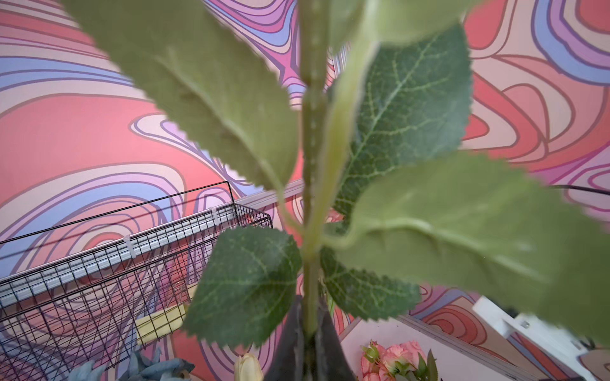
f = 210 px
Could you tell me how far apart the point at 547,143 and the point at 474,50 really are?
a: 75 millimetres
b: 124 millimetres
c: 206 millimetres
c

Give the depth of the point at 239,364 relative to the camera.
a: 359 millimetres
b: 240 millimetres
b

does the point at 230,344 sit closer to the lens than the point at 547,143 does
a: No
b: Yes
b

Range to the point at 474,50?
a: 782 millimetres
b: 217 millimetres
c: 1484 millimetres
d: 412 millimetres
d

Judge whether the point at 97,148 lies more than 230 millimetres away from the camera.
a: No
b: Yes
b

